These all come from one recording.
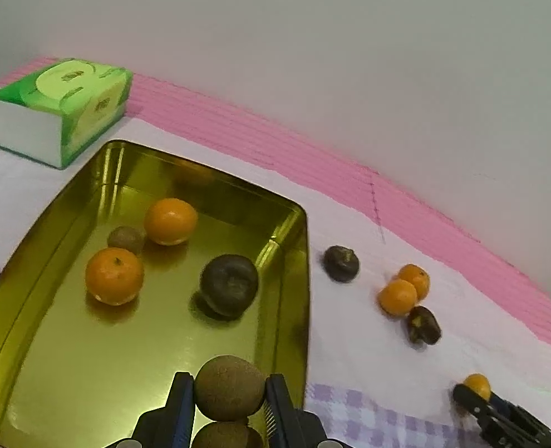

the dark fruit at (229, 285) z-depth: 229 millimeters
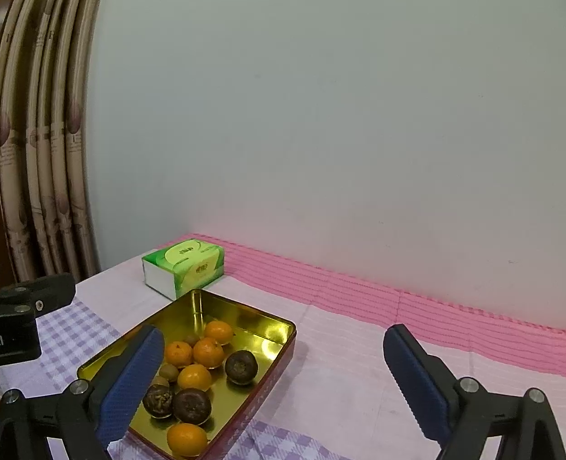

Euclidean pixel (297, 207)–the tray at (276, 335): 303 millimeters
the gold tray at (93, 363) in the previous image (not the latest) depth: 172 millimeters
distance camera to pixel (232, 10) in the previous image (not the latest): 405 millimeters
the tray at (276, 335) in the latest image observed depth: 366 millimeters
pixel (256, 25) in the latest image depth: 507 millimeters
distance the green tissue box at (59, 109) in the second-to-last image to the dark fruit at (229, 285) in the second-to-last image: 208 millimeters
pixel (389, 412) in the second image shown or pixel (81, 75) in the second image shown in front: pixel (389, 412) in the second image shown
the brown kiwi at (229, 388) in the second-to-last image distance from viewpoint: 100 millimeters
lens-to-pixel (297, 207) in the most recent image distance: 596 millimeters
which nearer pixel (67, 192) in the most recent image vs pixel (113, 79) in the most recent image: pixel (113, 79) in the most recent image
